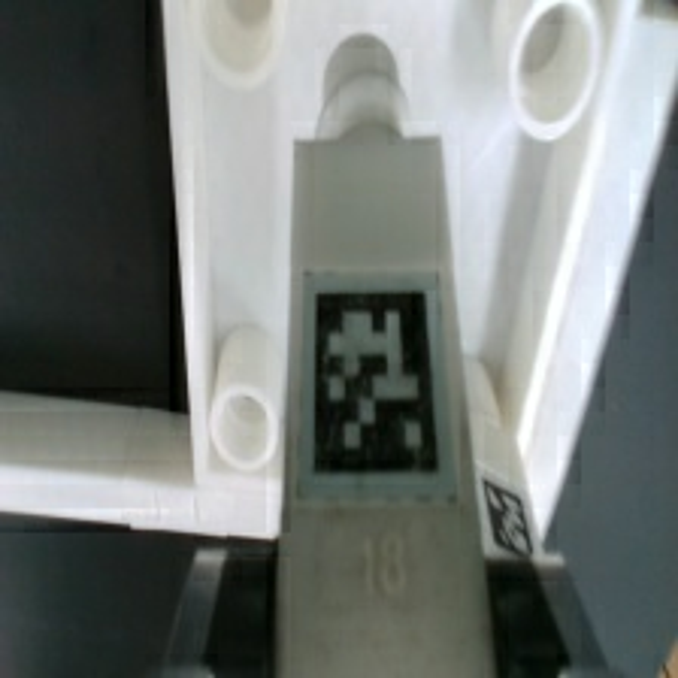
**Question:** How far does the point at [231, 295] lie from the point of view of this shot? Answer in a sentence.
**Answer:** The point at [231, 295] sits about 0.24 metres away.

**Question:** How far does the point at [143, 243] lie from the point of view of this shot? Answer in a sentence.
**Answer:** The point at [143, 243] sits about 0.23 metres away.

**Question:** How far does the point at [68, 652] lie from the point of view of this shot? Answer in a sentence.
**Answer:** The point at [68, 652] sits about 0.35 metres away.

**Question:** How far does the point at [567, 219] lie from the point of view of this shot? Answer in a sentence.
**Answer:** The point at [567, 219] sits about 0.20 metres away.

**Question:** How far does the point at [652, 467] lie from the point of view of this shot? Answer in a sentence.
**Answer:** The point at [652, 467] sits about 0.28 metres away.

